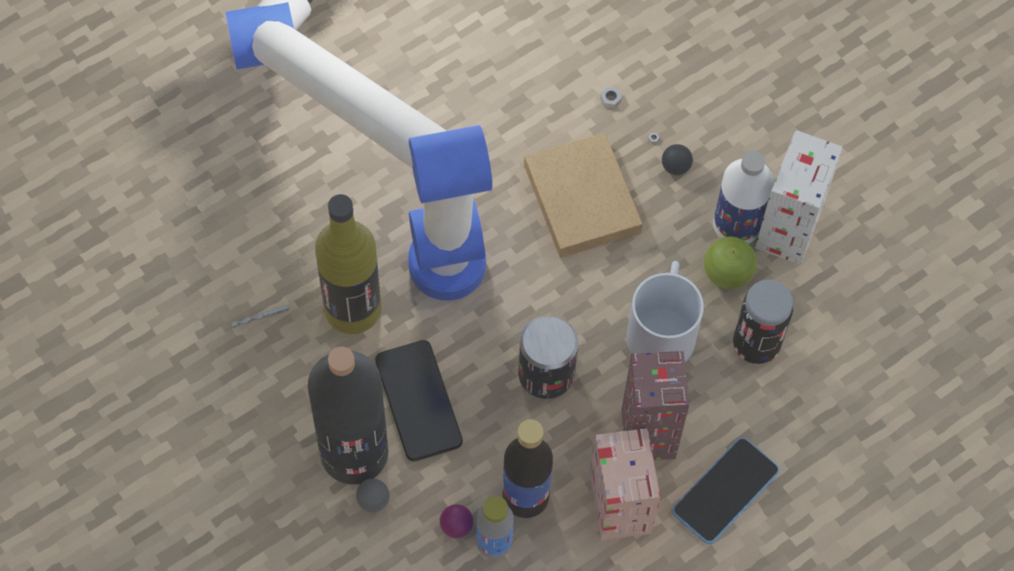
between the ball at (677, 159) and pixel (363, 396) which is further from camera
The ball at (677, 159), it's more distant.

From this vantage point, how far off is the bottle at (348, 415)?
2.52 m from the camera.

i need the depth for the box at (657, 400)
Its depth is about 2.58 m.

Pixel (153, 456) — depth?
2.74 m.

Need depth of pixel (326, 416) from the camera.
Maybe 2.52 m.

quick q: pixel (332, 296) under 7 m from the cam?
yep

